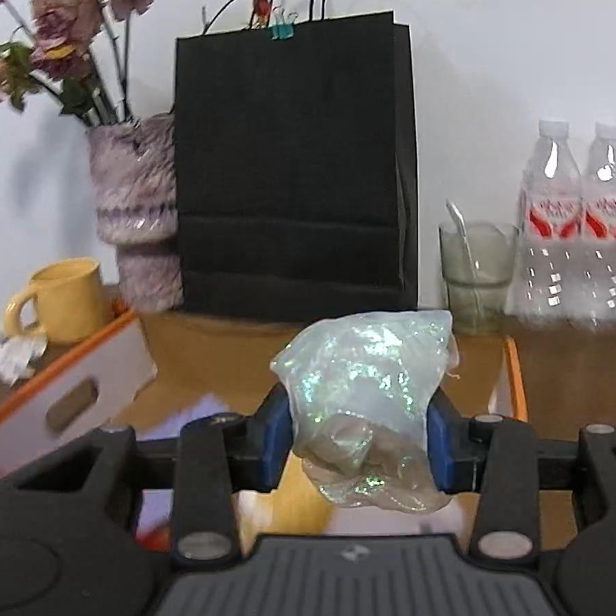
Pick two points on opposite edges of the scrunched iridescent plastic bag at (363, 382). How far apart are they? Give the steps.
Real span ≈ 5.3 cm
Edge pixels: (363, 313), (363, 505)
Span in the image = 505 − 313 = 192 px
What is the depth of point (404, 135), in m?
0.478
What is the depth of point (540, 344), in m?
0.510
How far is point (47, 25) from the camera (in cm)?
40.1
